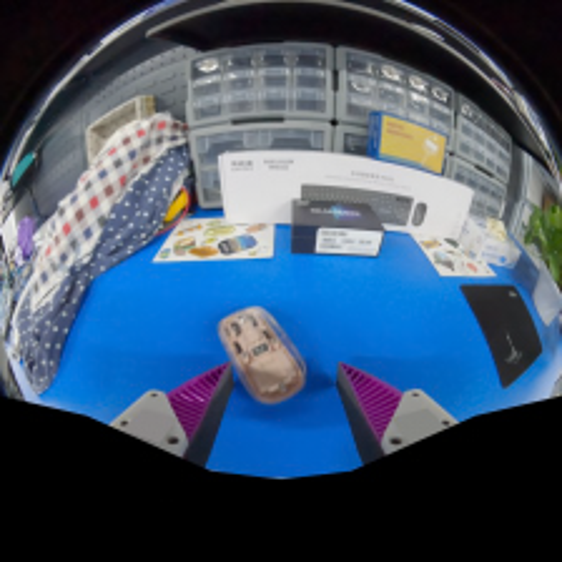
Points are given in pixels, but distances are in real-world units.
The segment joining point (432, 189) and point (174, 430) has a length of 0.494 m.
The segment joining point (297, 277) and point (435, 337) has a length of 0.206 m.
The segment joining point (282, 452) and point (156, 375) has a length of 0.150 m.
